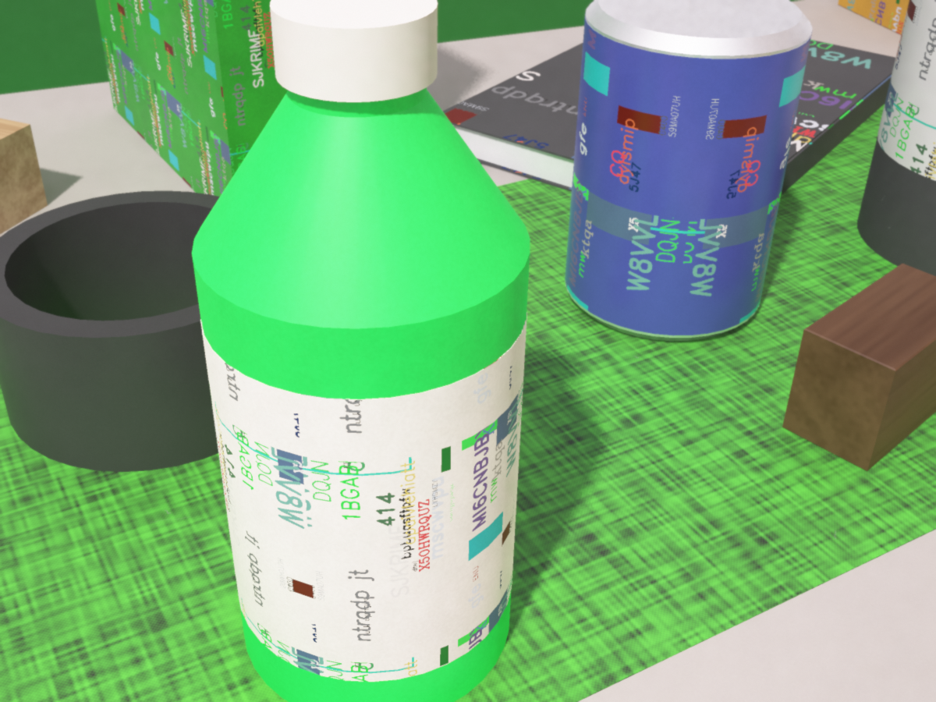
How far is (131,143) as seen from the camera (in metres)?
0.54

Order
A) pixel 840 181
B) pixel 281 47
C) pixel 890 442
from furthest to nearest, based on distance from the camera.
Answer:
pixel 840 181 → pixel 890 442 → pixel 281 47

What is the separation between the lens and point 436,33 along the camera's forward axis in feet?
0.66

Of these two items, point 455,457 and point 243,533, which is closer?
point 455,457

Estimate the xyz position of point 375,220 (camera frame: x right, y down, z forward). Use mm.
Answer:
(-17, -23, 198)

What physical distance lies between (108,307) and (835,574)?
0.26 meters

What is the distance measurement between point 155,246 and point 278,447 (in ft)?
0.62

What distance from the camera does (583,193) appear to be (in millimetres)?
387

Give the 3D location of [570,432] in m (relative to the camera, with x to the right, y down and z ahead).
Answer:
(0.033, 0.026, 0.352)

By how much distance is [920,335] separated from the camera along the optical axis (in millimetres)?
332

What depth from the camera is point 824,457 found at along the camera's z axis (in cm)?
34.3

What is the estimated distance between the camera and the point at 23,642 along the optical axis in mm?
276

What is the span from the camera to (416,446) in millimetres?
215

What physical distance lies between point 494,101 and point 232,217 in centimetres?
35.7

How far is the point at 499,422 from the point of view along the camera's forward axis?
228 mm

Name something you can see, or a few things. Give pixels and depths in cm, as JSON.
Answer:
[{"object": "block", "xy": [868, 370], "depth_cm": 32.3}]

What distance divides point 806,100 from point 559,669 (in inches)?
14.91

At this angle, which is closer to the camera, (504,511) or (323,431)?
(323,431)
